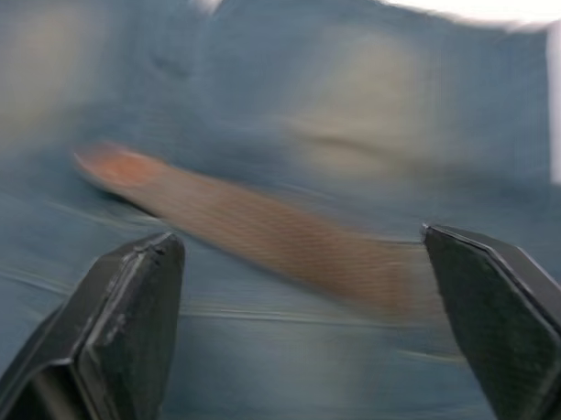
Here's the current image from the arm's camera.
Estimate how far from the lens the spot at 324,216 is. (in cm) 17.6
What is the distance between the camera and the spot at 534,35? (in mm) 227
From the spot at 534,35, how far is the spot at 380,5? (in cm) 10.2
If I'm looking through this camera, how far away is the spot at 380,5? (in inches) 10.1
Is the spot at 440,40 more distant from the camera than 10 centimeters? Yes.
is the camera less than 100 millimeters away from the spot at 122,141 No.
